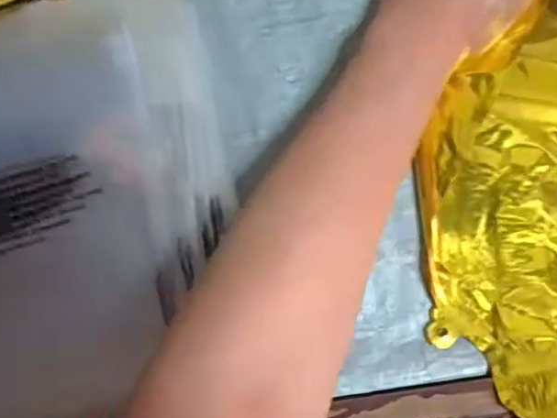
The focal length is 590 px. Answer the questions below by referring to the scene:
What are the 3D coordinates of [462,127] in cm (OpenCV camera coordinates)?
(11.3, -5.0, 34.9)

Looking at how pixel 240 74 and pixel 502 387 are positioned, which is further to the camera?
pixel 240 74

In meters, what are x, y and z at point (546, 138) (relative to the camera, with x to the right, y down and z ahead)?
(0.164, -0.043, 0.340)

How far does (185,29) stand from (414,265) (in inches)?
8.13

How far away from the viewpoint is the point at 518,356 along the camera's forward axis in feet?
1.009

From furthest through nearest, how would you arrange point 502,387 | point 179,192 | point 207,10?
point 207,10 > point 179,192 > point 502,387

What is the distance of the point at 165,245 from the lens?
1.139 feet

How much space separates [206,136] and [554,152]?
0.212 m

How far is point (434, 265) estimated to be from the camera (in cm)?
33.0

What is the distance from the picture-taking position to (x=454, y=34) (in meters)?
0.327

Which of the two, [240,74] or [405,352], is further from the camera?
[240,74]

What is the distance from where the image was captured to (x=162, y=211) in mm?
350

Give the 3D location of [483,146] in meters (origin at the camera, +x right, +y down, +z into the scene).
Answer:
(0.125, -0.038, 0.346)

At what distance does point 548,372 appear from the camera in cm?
30.0

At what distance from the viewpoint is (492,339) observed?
0.315m

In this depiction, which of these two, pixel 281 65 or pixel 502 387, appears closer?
pixel 502 387

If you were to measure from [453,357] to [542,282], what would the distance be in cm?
6.8

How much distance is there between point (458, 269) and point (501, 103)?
4.35 inches

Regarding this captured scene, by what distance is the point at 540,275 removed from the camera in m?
0.323

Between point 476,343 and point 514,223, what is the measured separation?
0.075 meters

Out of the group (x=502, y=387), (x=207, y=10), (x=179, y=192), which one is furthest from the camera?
(x=207, y=10)

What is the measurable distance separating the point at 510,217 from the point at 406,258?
67mm

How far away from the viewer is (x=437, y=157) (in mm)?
346
